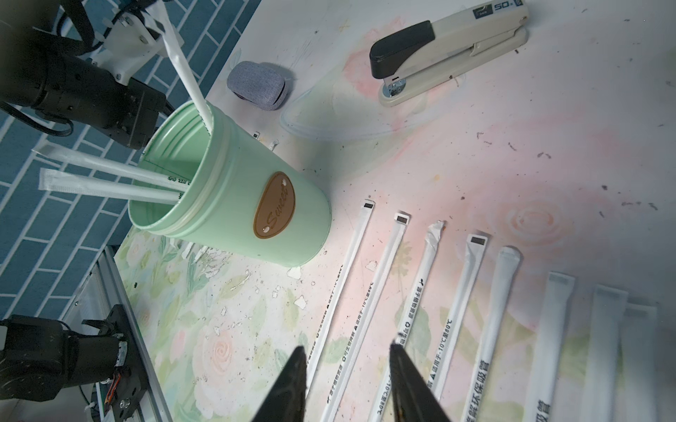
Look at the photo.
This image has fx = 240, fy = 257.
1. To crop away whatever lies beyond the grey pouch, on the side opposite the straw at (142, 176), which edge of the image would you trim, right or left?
right
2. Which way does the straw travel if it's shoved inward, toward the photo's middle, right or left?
right
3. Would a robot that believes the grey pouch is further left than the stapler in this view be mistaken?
no
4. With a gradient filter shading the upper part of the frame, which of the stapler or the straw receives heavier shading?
the stapler
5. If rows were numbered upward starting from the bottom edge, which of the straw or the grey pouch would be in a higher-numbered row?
the grey pouch
